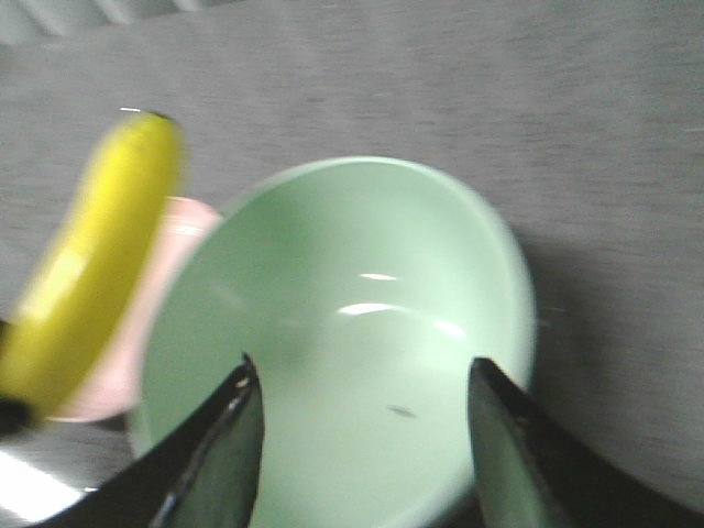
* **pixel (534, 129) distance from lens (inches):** 15.4
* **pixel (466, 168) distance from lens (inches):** 15.5
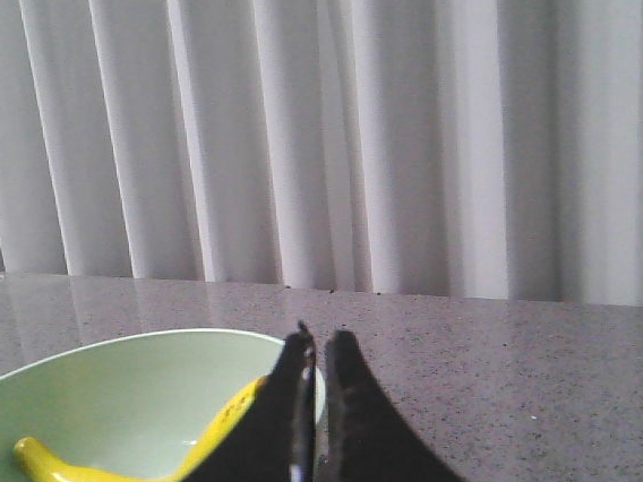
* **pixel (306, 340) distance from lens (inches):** 4.3
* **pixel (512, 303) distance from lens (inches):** 24.8
